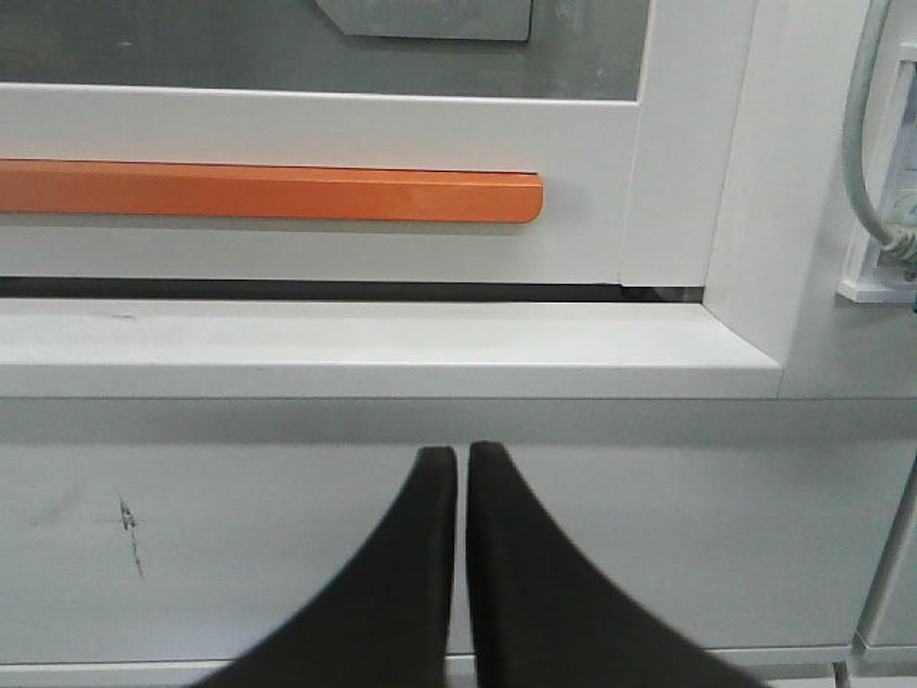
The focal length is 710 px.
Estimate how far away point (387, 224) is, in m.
0.407
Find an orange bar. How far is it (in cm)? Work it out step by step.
Position in the image: (33, 185)
Edge pixels: (270, 217), (271, 167)
Apparent size = √((271 − 270)² + (217 − 167)²) = 50 px
Actual size ≈ 2.8 cm
Depth = focal length × actual size ÷ apparent size = 710 × 2.8 ÷ 50 = 39.8 cm
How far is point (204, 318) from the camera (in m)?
0.395
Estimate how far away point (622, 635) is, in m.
0.066
